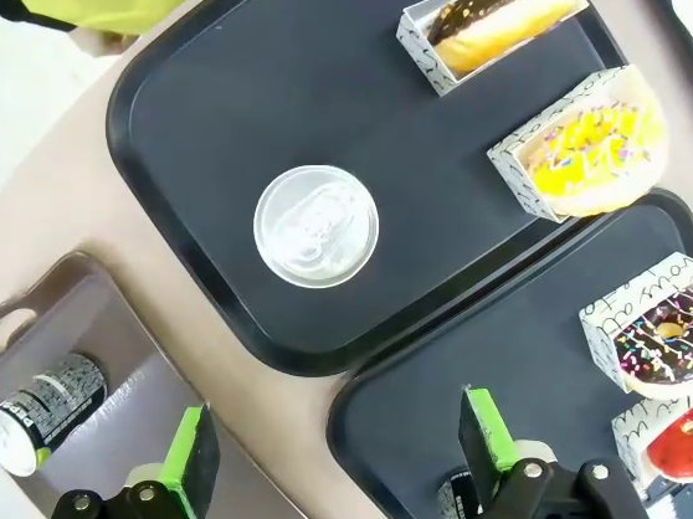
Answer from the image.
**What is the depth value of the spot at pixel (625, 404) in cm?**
33.0 cm

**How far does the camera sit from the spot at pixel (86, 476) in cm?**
35.7 cm

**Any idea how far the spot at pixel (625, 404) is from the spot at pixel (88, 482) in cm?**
51.7 cm

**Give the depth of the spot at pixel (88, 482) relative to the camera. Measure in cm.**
35.8 cm

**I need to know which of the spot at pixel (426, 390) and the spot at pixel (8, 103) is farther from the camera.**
the spot at pixel (8, 103)

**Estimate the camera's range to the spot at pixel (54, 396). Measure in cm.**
25.4 cm

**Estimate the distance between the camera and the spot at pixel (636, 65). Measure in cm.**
26.7 cm

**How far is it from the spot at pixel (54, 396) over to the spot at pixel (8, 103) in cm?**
126.8 cm

